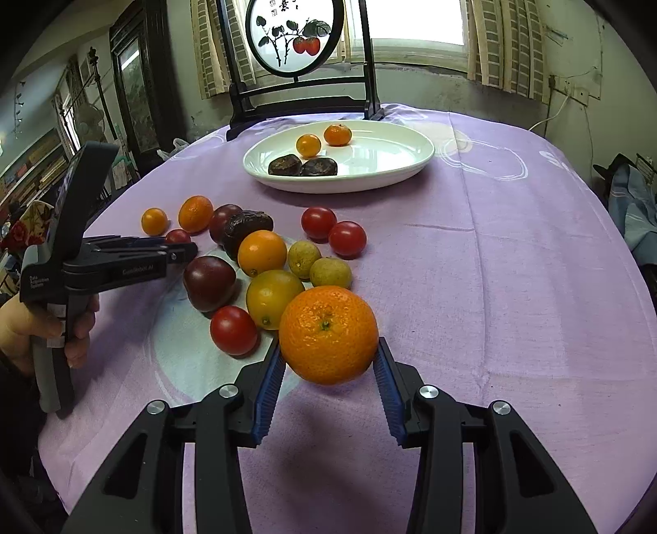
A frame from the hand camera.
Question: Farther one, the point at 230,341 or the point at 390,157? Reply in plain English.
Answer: The farther one is the point at 390,157.

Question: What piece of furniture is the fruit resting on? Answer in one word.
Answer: Table

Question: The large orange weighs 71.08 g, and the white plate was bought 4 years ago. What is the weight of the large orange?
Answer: 71.08 g

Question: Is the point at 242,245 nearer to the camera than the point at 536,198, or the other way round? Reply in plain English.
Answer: The point at 242,245, I think.

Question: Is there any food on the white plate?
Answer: Yes, there are a few small pieces of food on the plate.

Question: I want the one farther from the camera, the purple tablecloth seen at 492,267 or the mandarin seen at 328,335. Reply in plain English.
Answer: The farther one is the purple tablecloth.

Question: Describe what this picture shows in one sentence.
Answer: A gripper reaches toward an orange among assorted small fruits and tomatoes on a cloth-covered table, with a white plate behind them and a hand holding another gripper at the left.

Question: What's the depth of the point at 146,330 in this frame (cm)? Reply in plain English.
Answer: The depth is 17.1 cm.

